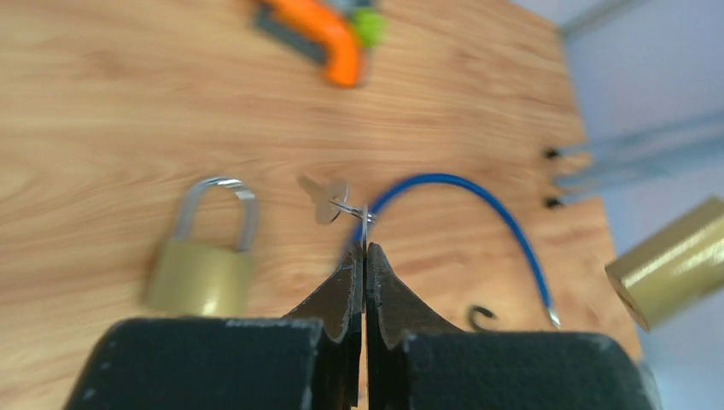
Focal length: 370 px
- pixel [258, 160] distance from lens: 32.6 centimeters
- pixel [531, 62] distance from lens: 68.8 centimeters
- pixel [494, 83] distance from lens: 59.3 centimeters
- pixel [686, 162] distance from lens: 47.5 centimeters
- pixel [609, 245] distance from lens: 72.3 centimeters
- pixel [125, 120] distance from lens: 27.1 centimeters
